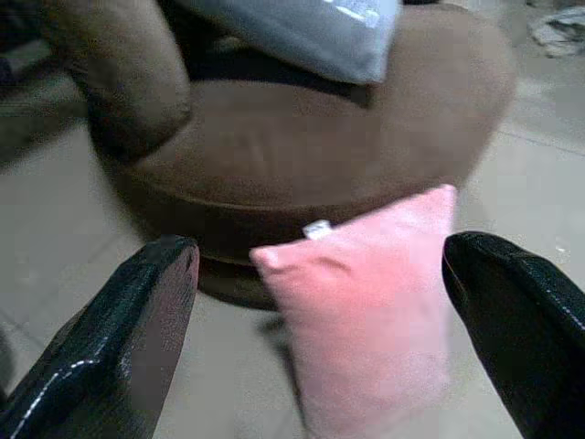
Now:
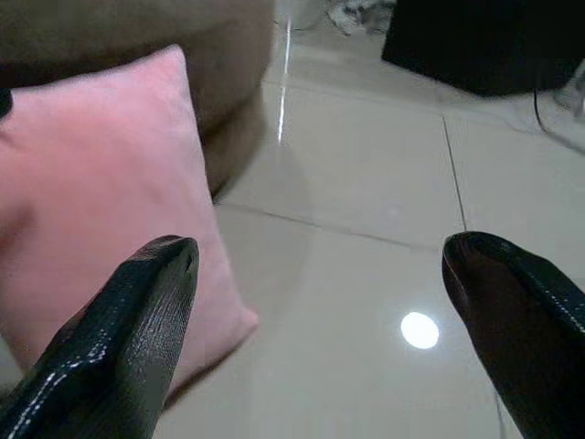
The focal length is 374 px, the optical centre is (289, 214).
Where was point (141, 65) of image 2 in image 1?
[425, 205]
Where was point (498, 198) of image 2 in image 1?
out of view
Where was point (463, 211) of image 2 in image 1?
out of view
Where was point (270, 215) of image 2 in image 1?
hidden
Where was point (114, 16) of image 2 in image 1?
[410, 165]
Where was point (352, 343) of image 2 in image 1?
hidden
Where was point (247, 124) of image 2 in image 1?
hidden
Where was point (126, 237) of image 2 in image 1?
[404, 334]
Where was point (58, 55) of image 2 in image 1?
[371, 197]
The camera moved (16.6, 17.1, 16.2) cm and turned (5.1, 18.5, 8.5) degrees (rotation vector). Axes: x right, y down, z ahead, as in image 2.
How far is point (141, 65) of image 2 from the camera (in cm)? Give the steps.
In image 1: (425, 205)
Lens distortion: small
With the camera's turn undone = (425, 205) rotated by (-5.1, -18.5, -8.5) degrees = (299, 228)
Disparity in y = 228 - 65 = 163 px
Pixels from centre = 228 - 214 = 14 px
Depth = (focal length * move down - pixels from centre * move ahead) / disparity = (374 * 17.1 - 14 * 16.2) / 163 = (6395.4 - 226.8) / 163 = 6168.6 / 163 = 37.8 cm
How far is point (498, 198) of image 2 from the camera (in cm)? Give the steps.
In image 1: out of view, so can't triangulate
Estimated depth ≈ 83.7 cm
